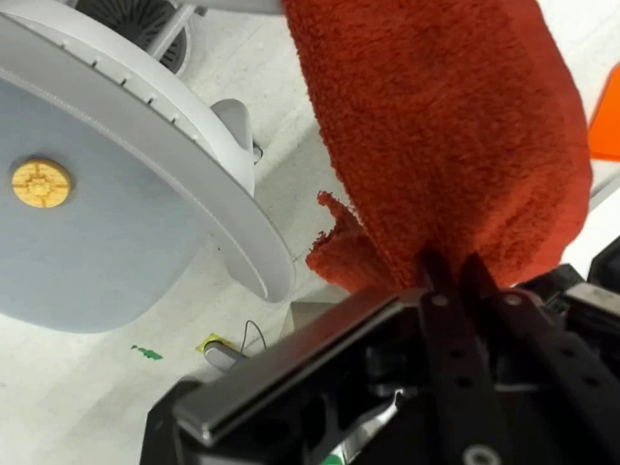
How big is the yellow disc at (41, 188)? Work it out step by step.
Actual size ~ 7.4 cm
Opposite edges: (41, 159), (41, 208)
Apparent size = 208 - 159 = 49 px
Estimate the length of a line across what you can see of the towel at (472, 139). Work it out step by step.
Actual size ~ 9.4 cm
Opposite edges: (325, 146), (587, 135)
Apparent size = sqrt((587 - 325)**2 + (146 - 135)**2) = 262 px
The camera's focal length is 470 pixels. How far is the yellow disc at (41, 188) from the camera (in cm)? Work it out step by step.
Distance = focal length * actual size / apparent size = 470 * 7.4 / 49 = 71.0 cm
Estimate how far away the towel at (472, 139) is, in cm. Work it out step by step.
Distance = focal length * actual size / apparent size = 470 * 9.4 / 262 = 16.9 cm
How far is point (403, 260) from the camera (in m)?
0.170
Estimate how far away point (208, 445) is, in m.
0.079
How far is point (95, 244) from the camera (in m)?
0.766
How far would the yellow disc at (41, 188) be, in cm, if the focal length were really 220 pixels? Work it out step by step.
Distance = focal length * actual size / apparent size = 220 * 7.4 / 49 = 33.2 cm
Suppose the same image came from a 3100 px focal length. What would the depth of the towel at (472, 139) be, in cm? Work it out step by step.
Distance = focal length * actual size / apparent size = 3100 * 9.4 / 262 = 111.2 cm
